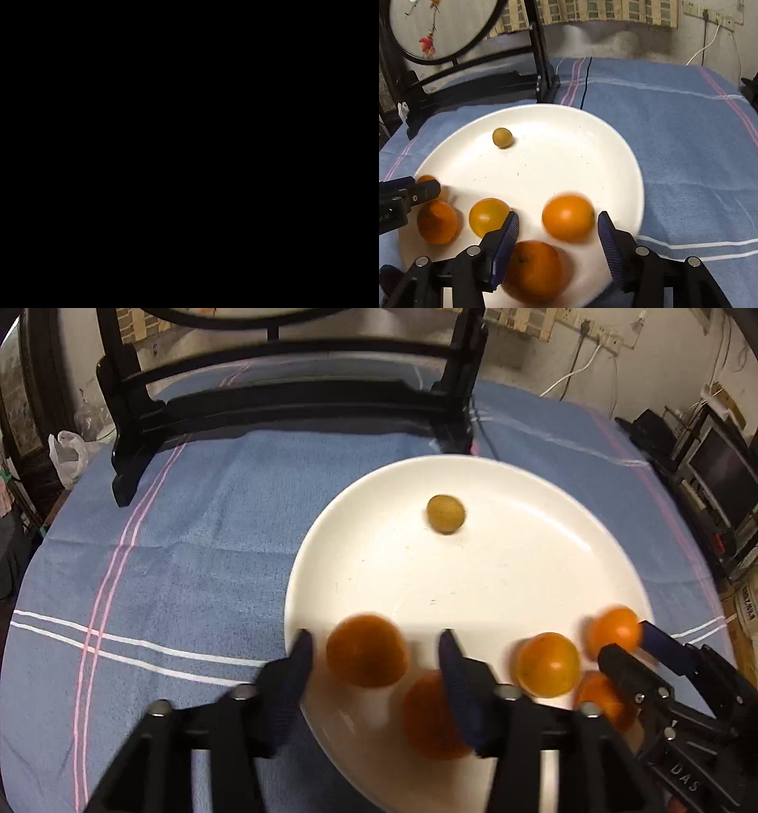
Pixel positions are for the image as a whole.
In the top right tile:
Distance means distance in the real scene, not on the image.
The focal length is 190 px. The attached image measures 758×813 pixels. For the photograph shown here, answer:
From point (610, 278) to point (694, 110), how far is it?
29.9cm

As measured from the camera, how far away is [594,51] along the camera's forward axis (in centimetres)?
85.2

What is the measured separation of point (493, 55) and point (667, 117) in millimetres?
298

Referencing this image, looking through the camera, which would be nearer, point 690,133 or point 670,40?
point 690,133

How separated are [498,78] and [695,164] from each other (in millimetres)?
333

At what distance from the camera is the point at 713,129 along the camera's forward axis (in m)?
0.221

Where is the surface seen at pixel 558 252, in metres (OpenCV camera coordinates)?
(-0.007, 0.077, 0.132)

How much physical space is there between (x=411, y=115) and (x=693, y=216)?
551mm

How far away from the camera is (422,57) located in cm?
25.1

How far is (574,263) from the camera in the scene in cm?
12.2

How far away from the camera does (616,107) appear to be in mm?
282

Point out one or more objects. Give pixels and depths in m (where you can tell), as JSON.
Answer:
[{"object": "larger orange", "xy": [534, 270], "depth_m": 0.089}, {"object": "yellower fruit", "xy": [488, 216], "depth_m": 0.124}, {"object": "round embroidered screen", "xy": [447, 9]}, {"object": "dark wooden stand", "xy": [468, 84], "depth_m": 0.308}]

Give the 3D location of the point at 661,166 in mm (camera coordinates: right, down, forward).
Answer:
(106, 12, 190)

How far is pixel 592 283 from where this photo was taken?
9.3 cm

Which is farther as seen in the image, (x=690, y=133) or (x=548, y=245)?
(x=690, y=133)

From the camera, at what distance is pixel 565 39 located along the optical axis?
2.703 ft

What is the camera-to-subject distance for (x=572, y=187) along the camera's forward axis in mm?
177

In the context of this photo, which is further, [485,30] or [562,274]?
[485,30]
